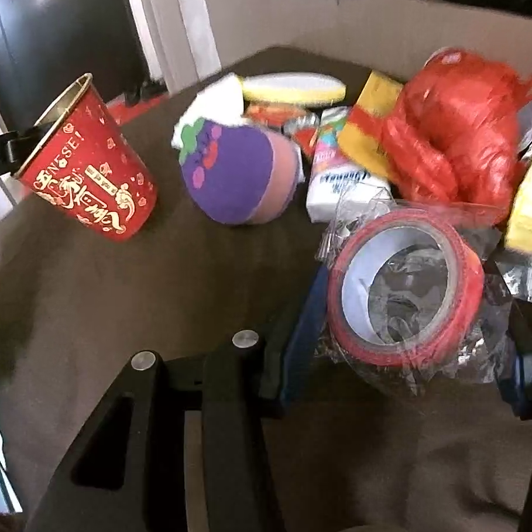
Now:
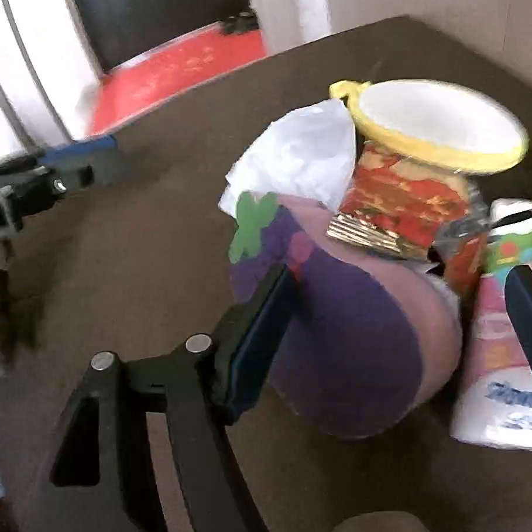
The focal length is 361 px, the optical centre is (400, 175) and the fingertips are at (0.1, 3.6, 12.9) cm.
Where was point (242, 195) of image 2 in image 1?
[183, 128]
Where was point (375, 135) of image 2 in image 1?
[253, 95]
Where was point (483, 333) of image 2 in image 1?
[316, 161]
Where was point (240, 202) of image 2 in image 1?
[182, 132]
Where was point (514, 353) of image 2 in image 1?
[332, 162]
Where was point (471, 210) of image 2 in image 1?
[307, 116]
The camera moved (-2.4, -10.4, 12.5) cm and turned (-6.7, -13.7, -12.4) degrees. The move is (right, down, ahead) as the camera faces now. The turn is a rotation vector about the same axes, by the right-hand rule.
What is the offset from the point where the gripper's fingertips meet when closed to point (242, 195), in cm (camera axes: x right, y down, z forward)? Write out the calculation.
In image 1: (183, 128)
Lens distortion: too large to triangulate
Depth ≈ 13.8 cm
Right of the camera ≈ -6.5 cm
Down from the camera ≈ 0.8 cm
Offset = (right, down, depth) − fingertips = (-6.5, 0.8, 13.8) − (0.1, 3.6, 12.9) = (-6.6, -2.8, 0.9) cm
Between the fingers? no
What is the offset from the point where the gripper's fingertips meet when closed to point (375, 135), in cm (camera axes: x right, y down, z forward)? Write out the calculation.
In image 1: (253, 95)
Lens distortion: too large to triangulate
Depth ≈ 17.4 cm
Right of the camera = (x − centre x) × depth ÷ focal length = (375 − 400) × 17.4 ÷ 361 = -1.2 cm
Down from the camera = (y − centre y) × depth ÷ focal length = (135 − 175) × 17.4 ÷ 361 = -1.9 cm
Offset = (right, down, depth) − fingertips = (-1.2, -1.9, 17.4) − (0.1, 3.6, 12.9) = (-1.3, -5.5, 4.5) cm
Between the fingers? no
